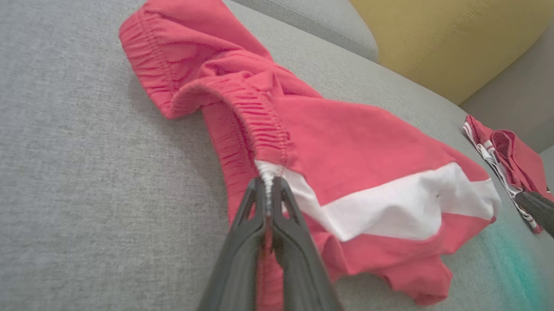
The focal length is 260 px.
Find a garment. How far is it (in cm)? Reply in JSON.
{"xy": [397, 200], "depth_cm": 12.4}
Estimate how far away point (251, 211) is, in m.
0.088
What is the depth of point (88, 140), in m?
0.123
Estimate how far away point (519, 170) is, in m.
0.355
